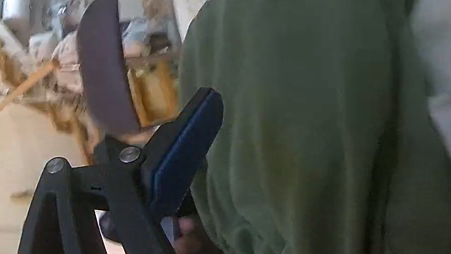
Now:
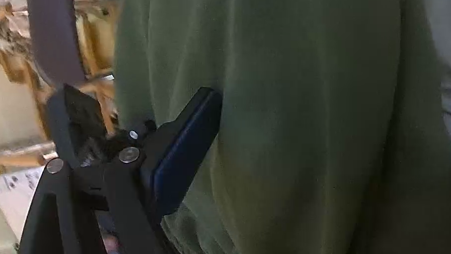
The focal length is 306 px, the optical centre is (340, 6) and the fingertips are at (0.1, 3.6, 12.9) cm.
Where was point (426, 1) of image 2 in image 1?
[414, 36]
